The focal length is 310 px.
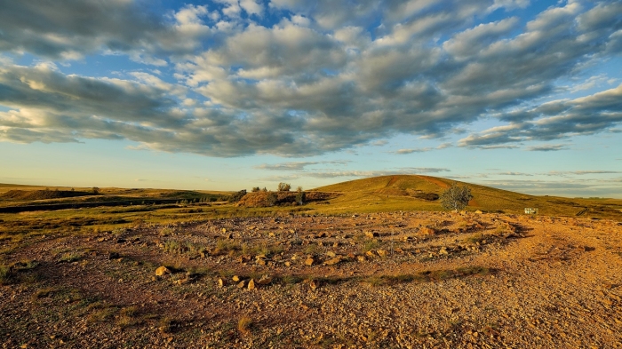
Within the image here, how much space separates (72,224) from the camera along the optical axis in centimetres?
4653

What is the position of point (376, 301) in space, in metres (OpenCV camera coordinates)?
(2.55, 4.97, 12.06)

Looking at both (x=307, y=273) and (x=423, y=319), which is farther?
(x=307, y=273)

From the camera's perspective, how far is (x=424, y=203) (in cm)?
6244

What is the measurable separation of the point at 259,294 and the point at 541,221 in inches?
1338

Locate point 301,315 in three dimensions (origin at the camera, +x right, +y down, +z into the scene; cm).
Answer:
(-33, 500, 1091)

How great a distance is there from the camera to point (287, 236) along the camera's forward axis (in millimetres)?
26641

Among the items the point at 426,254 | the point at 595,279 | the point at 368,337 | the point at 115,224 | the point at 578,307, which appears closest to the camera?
the point at 368,337

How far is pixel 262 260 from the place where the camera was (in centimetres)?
1770

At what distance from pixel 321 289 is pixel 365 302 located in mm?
2186

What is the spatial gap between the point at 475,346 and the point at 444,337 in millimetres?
845

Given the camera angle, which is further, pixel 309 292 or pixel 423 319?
pixel 309 292

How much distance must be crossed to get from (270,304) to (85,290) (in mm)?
8631

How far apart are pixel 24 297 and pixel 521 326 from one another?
18795mm

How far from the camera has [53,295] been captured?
13.0 metres

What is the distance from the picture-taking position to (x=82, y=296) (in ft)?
42.5

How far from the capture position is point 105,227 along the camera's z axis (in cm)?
3881

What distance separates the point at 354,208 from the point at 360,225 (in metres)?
26.0

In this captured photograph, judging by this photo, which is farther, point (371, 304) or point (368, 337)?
point (371, 304)

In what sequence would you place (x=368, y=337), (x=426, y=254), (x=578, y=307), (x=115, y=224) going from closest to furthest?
1. (x=368, y=337)
2. (x=578, y=307)
3. (x=426, y=254)
4. (x=115, y=224)

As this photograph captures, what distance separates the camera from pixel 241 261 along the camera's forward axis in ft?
58.9

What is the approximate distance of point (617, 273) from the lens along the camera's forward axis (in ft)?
51.3

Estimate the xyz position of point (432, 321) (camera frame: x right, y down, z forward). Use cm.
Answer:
(408, 493, 1038)
